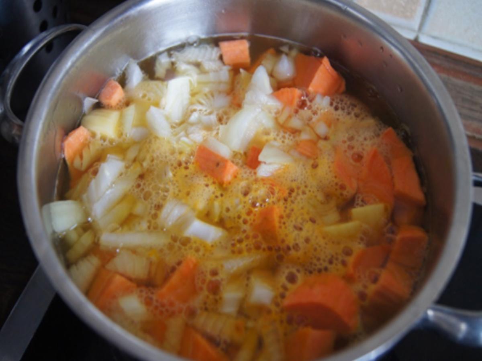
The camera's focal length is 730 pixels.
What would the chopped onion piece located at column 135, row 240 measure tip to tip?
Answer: around 1.3 in
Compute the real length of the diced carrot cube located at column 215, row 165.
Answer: around 0.9 in
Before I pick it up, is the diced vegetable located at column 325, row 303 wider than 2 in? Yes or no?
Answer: no
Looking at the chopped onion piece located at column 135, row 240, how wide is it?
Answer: around 0.3 in
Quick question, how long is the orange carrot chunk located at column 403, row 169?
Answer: around 1.6 in
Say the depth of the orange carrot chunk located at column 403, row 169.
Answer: around 13.9 in
